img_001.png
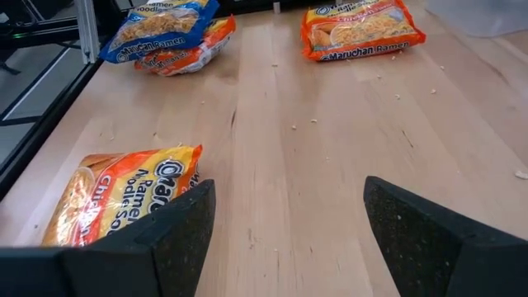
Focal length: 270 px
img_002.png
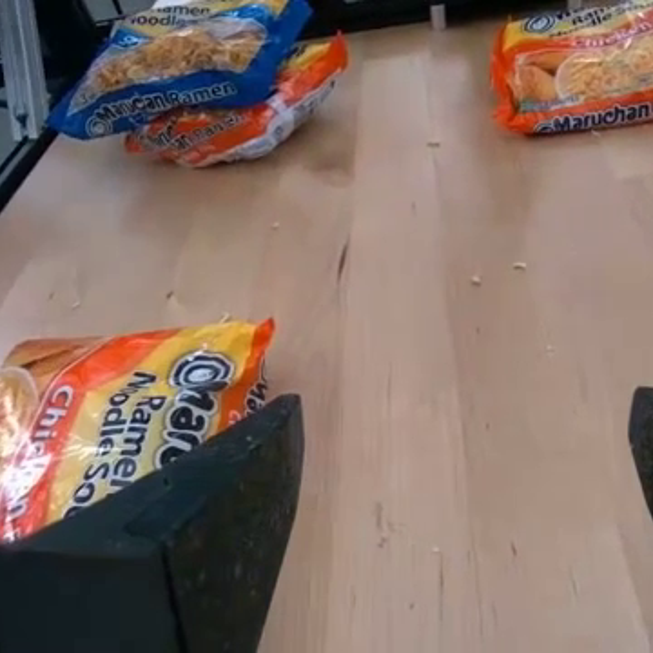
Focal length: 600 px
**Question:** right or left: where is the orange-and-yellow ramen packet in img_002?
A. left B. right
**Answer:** A. left

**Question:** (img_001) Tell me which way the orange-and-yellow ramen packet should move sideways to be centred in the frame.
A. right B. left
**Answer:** A. right

